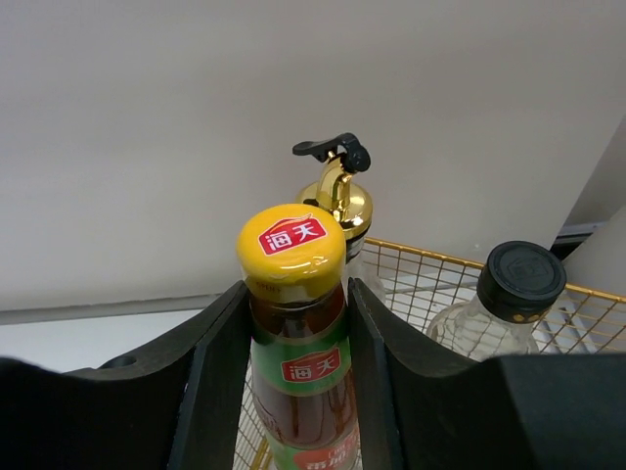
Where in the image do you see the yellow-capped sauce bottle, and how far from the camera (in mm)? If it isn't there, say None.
column 293, row 245, 113 millimetres

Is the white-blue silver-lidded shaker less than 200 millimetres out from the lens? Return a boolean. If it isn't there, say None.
None

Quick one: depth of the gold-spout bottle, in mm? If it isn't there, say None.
160

